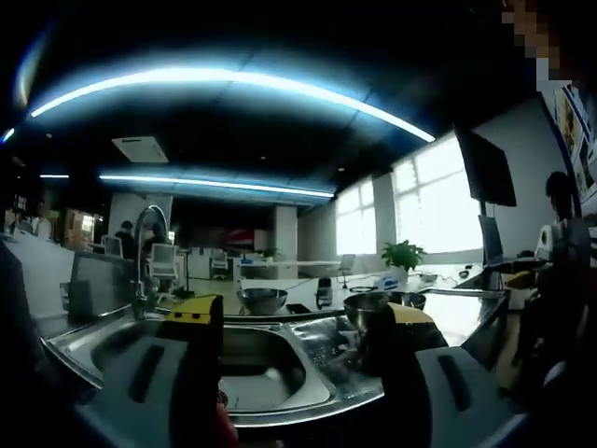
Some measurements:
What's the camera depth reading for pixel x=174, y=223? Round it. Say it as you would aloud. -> Fourteen feet
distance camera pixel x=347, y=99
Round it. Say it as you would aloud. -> Six feet
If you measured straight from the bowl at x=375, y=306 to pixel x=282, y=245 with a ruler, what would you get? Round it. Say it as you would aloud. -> Nineteen feet
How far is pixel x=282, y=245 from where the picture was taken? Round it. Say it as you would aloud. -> Twenty feet
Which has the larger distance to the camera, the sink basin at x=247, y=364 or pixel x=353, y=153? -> Pixel x=353, y=153
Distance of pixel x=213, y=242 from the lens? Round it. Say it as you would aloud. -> Seventeen feet
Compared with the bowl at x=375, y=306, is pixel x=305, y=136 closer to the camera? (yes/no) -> No
